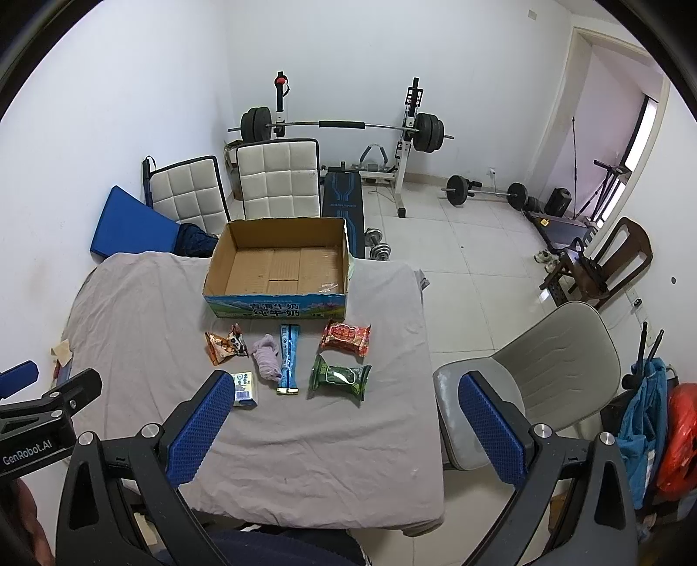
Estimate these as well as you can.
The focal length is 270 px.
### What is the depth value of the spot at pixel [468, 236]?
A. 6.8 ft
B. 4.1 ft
A

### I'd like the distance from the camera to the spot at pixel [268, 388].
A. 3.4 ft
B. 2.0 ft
B

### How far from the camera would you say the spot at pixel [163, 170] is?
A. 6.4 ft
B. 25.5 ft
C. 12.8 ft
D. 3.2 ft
D

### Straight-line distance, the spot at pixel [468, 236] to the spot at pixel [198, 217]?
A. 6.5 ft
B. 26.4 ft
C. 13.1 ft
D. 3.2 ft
A

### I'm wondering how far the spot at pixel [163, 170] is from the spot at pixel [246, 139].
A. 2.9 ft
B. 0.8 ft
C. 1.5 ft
A

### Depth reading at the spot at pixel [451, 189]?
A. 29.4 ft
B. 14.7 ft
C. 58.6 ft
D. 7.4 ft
D

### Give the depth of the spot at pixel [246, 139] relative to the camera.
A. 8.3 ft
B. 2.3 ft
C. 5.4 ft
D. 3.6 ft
C

